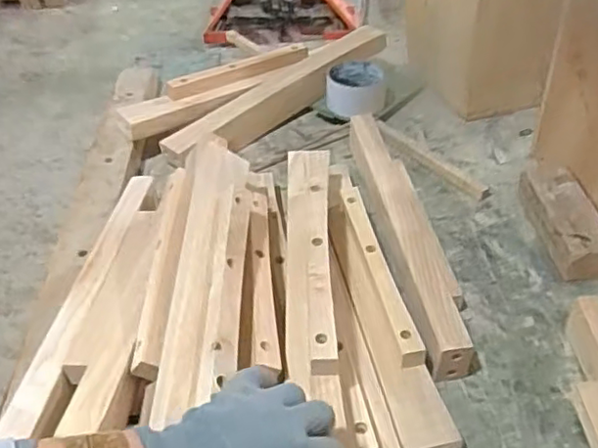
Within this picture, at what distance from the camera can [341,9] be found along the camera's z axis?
268.5 cm

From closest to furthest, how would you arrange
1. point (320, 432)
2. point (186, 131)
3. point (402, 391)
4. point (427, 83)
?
point (320, 432)
point (402, 391)
point (186, 131)
point (427, 83)

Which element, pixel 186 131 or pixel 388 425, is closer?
pixel 388 425

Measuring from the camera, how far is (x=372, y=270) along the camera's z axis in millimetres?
616

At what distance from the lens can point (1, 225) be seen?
77.44 inches

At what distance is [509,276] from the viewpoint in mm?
660

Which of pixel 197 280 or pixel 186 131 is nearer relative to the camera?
pixel 197 280

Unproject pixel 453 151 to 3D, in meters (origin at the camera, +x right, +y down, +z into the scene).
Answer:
(0.207, -0.098, 0.838)

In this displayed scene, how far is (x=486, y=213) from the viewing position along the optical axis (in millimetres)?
738

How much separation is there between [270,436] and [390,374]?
210mm

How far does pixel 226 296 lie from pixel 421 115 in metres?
0.525

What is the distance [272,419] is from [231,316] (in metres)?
0.118

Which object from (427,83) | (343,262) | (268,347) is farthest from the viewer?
(427,83)

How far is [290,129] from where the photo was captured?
886 mm

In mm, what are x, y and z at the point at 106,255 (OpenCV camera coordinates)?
(-186, 31, 596)

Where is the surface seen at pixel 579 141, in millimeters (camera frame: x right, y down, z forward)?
(314, -93, 704)

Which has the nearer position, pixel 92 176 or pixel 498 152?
pixel 92 176

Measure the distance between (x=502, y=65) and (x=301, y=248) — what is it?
468 mm

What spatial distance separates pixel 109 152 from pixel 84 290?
28.9 cm

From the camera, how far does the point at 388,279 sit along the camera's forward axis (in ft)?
1.973

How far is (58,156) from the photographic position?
7.205 ft

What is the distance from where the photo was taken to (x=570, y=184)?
0.704 m

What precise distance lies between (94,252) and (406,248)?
0.310m
